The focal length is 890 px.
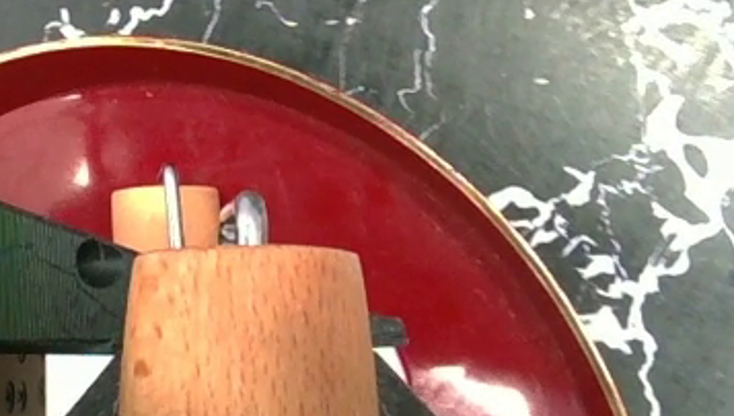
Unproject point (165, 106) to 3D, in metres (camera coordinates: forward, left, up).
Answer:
(0.263, 0.061, 0.030)

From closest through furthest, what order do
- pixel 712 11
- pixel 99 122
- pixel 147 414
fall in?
pixel 147 414
pixel 712 11
pixel 99 122

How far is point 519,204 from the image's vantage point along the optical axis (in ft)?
0.804

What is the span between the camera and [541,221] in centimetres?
24.4

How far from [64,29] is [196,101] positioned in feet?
0.172

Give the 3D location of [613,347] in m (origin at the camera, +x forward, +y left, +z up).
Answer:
(0.242, -0.064, -0.037)

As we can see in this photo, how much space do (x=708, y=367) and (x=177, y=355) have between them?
0.583 ft

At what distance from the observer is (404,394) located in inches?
4.71

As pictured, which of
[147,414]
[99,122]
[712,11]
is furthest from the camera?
[99,122]

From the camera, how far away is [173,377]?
0.097 metres

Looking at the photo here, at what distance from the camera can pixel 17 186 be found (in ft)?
0.909

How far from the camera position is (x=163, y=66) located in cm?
25.0

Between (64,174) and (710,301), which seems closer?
(710,301)

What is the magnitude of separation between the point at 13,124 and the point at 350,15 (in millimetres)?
113

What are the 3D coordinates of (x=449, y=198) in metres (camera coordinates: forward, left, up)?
(0.235, -0.020, 0.002)

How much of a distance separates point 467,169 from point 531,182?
17 mm

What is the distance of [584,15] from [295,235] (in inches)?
3.82

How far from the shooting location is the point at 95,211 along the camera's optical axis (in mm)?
271

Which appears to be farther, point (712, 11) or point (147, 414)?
point (712, 11)

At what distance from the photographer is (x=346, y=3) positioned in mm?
253

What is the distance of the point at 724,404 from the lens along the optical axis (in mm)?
236

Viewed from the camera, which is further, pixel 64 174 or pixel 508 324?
pixel 64 174

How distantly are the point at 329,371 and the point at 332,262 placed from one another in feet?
0.043
